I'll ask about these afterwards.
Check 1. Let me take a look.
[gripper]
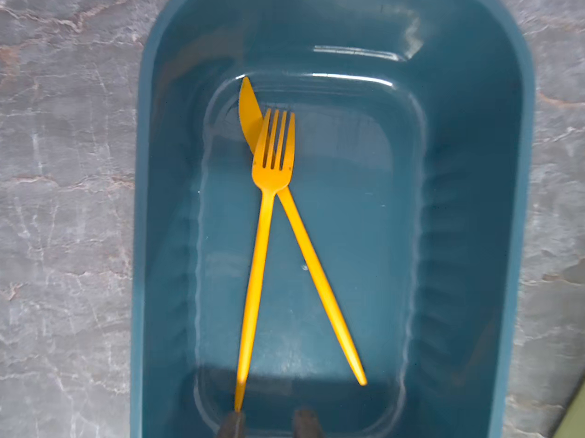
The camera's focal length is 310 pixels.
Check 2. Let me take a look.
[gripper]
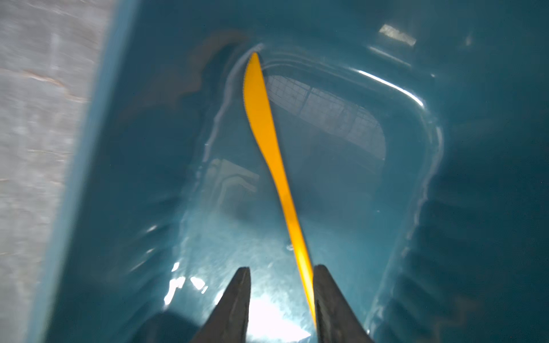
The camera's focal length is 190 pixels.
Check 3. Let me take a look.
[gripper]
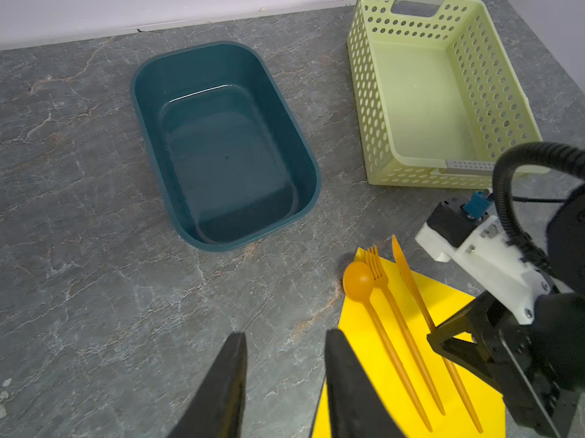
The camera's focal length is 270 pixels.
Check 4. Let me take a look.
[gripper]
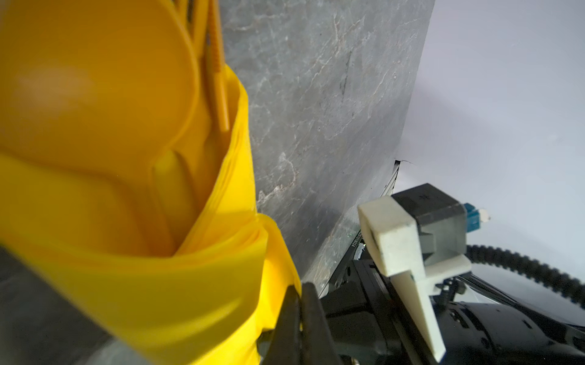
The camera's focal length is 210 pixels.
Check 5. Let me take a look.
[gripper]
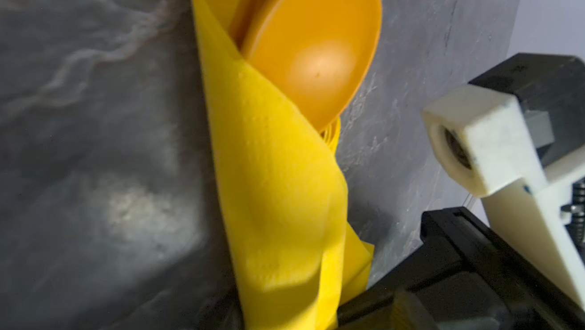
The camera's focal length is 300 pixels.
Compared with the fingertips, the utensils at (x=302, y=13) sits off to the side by 0.1 centimeters to the left.
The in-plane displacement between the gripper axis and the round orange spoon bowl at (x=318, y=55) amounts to 0.2 centimeters to the right and 7.4 centimeters up.
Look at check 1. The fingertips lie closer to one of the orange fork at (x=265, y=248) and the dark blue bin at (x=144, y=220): the dark blue bin.
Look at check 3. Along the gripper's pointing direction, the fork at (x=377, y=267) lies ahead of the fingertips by 19.9 centimeters.
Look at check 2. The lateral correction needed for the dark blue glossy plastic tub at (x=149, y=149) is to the left.
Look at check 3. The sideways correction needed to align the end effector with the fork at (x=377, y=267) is 12.3 centimeters to the right.
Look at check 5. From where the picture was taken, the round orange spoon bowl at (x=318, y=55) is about 6.7 centimeters away.
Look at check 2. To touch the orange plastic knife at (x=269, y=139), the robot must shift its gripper 0.4 centimeters to the left, 5.0 centimeters up and 5.1 centimeters forward.
